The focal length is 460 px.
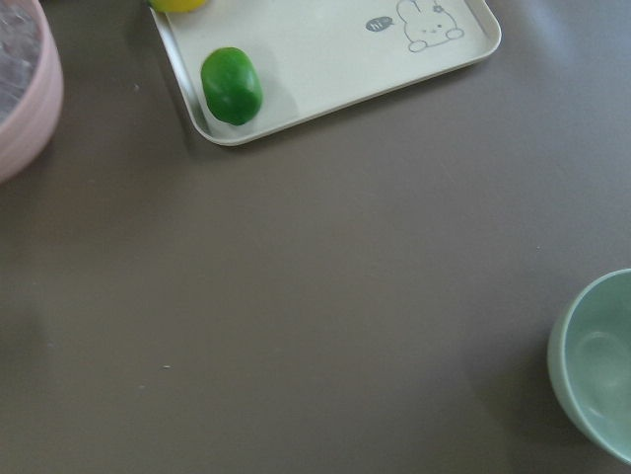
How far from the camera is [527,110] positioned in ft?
1.325

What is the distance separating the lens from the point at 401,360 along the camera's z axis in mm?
332

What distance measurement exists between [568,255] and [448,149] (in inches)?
5.06

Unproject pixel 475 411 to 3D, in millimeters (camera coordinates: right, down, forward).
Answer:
(114, 122, 328)

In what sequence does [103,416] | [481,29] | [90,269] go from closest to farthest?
[103,416] < [90,269] < [481,29]

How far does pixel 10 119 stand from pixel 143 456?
22.8cm

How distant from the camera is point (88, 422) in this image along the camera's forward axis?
299mm

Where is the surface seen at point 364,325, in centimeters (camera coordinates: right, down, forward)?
(3.5, 6.3, 33.6)

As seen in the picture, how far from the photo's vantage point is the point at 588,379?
0.330 metres

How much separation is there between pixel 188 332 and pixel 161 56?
0.225 m

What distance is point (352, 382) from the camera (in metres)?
0.324

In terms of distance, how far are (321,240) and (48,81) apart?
0.214m

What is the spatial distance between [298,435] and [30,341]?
0.632 feet

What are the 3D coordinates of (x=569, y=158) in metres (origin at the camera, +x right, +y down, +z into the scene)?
(0.218, -0.070, 0.394)

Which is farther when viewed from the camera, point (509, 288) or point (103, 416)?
point (509, 288)

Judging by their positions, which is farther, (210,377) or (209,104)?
(209,104)

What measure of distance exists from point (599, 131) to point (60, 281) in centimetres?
45.7

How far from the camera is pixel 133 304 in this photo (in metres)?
0.323

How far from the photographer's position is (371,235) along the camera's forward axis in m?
0.356

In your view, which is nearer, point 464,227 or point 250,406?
point 250,406

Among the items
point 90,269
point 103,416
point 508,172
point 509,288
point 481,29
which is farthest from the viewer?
point 481,29

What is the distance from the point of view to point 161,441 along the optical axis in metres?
0.301

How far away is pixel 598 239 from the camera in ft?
1.233
